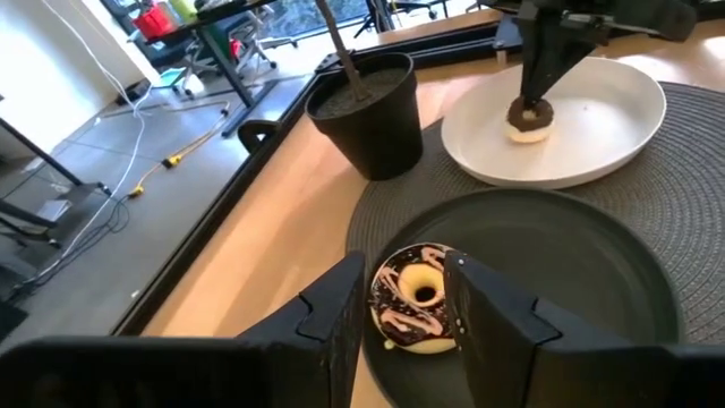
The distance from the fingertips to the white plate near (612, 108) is 14.0 inches.
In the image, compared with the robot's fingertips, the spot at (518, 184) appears higher.
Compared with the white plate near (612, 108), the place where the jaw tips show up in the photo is lower.
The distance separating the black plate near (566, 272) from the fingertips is 7.9 inches.
